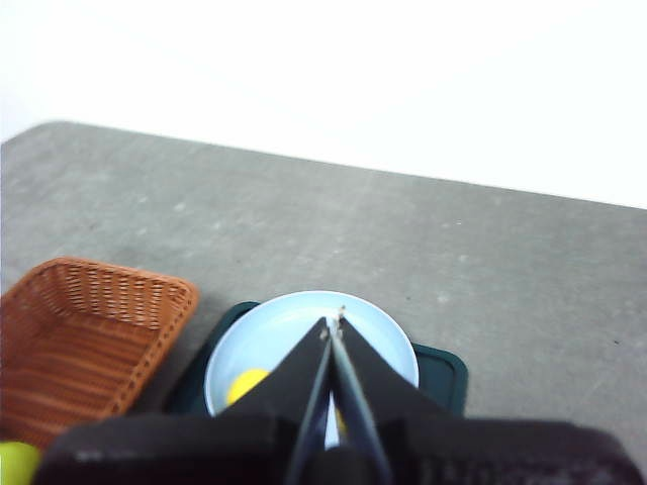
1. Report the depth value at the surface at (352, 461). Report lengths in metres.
The depth is 0.081 m.
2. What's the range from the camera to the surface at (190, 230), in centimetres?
It's roughly 64.2 cm from the lens.
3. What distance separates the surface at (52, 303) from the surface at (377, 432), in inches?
Close to 20.6 in.
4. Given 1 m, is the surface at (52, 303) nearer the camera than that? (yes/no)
yes
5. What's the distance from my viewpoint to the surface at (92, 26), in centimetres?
The camera is 77.5 cm from the surface at (92, 26).
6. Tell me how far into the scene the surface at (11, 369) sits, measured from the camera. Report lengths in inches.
It's 17.8 in away.
